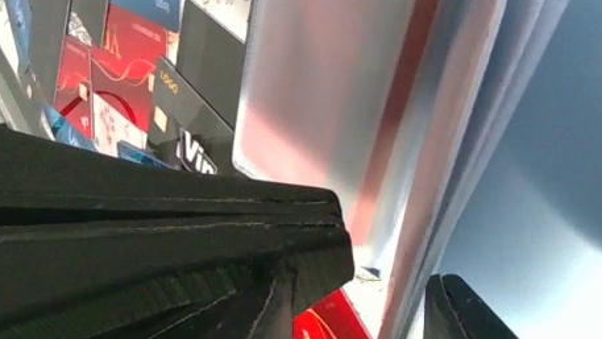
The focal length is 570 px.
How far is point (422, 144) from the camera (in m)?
0.132
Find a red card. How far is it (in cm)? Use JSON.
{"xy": [74, 74], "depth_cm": 32.8}
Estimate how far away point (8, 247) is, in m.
0.077
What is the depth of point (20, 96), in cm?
42.1
